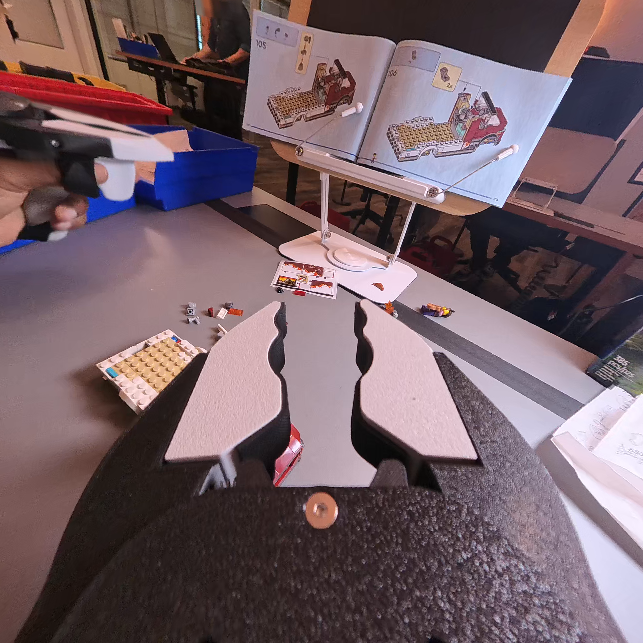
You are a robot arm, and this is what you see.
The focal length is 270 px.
Compare the depth of the point at column 141, row 3 and the point at column 125, row 146; which is closer to the camera? Use a full sentence. Answer: In this photo, of the point at column 141, row 3 and the point at column 125, row 146, the one closer to the camera is the point at column 125, row 146.
Compare the depth of the point at column 434, row 459 and the point at column 185, row 373; which is closer to the camera? Use a full sentence. Answer: In this photo, of the point at column 434, row 459 and the point at column 185, row 373, the one closer to the camera is the point at column 434, row 459.
Compare the depth of the point at column 545, row 413 and the point at column 28, row 26; which is closer to the camera? Use a full sentence. Answer: In this photo, of the point at column 545, row 413 and the point at column 28, row 26, the one closer to the camera is the point at column 545, row 413.
At what distance from the camera does the point at column 364, row 253 appear, in mm? Use a full sentence. Answer: The point at column 364, row 253 is at a depth of 526 millimetres.
